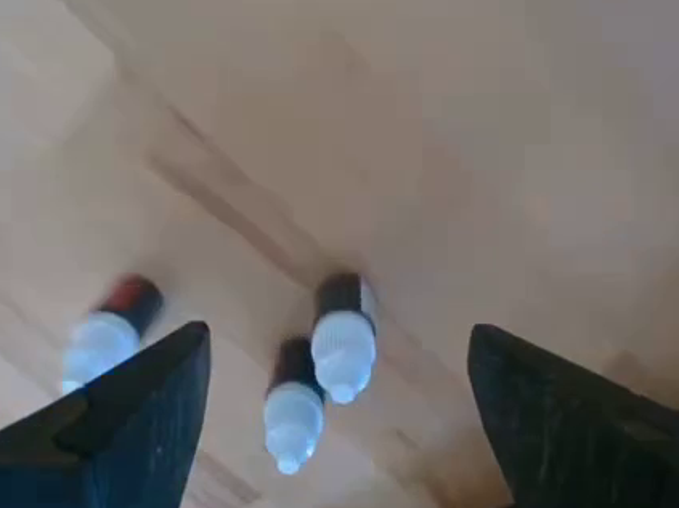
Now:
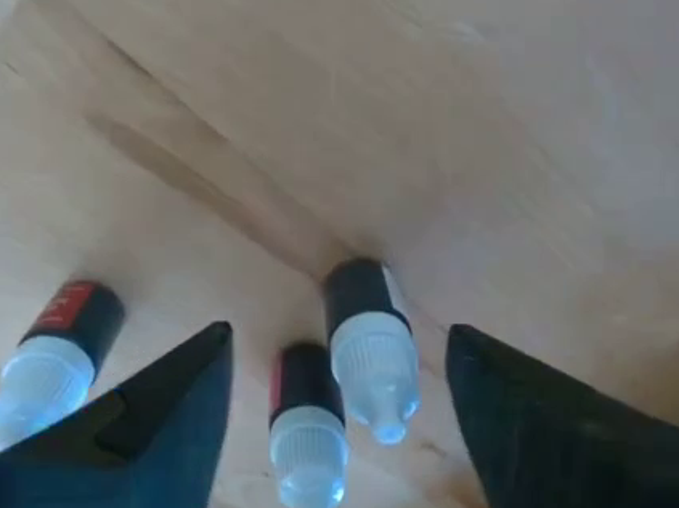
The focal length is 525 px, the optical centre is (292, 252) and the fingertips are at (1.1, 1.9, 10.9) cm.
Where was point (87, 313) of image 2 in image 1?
[134, 298]
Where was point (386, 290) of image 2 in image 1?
[359, 296]
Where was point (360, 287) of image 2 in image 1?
[338, 293]
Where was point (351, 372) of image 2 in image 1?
[324, 357]
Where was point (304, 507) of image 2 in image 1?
[282, 453]
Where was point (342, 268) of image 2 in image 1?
[330, 279]
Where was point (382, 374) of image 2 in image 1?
[348, 360]
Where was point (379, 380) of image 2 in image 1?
[346, 365]
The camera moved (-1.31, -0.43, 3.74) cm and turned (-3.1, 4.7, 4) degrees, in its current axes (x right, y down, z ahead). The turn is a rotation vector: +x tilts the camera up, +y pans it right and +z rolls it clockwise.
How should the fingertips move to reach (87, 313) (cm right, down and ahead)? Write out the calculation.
Same point in image 1: (134, 298)
Lens distortion: small
With the camera's turn undone = (134, 298) rotated by (3.1, -4.7, -4) degrees = (89, 283)
Shift in y = 283 - 313 = -30 px
Pixels from centre = 283 - 252 = 31 px
Depth = (focal length × move down - pixels from centre × move ahead) / shift = (525 × (-0.43) - 31 × 3.74) / (-30) = (-225.75 - 115.94) / (-30) = -341.69 / (-30) = 11.4 cm
Right of the camera = (x - centre x) × depth / focal length = (87 - 292) × 11.4 / 525 = -4.5 cm
Down from the camera = (y - centre y) × depth / focal length = (313 - 252) × 11.4 / 525 = 1.3 cm
Offset = (right, down, depth) - fingertips = (-4.5, 1.3, 11.4) - (1.1, 1.9, 10.9) = (-5.6, -0.6, 0.5) cm
If I closed now, would that point be between the fingertips? no
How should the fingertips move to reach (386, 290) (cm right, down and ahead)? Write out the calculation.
Same point in image 1: (359, 296)
Lens distortion: small
With the camera's turn undone = (359, 296) rotated by (3.1, -4.7, -4) degrees = (317, 264)
Shift in x = 317 - 386 = -69 px
Pixels from centre = 317 - 292 = 25 px
Depth = (focal length × move right - pixels from centre × move ahead) / shift = (525 × (-1.31) - 25 × 3.74) / (-69) = (-687.75 - 93.5) / (-69) = -781.25 / (-69) = 11.3 cm
Right of the camera = (x - centre x) × depth / focal length = (386 - 292) × 11.3 / 525 = 2.0 cm
Down from the camera = (y - centre y) × depth / focal length = (290 - 252) × 11.3 / 525 = 0.8 cm
Offset = (right, down, depth) - fingertips = (2.0, 0.8, 11.3) - (1.1, 1.9, 10.9) = (0.9, -1.1, 0.4) cm
If I closed now, would that point be between the fingertips? maybe
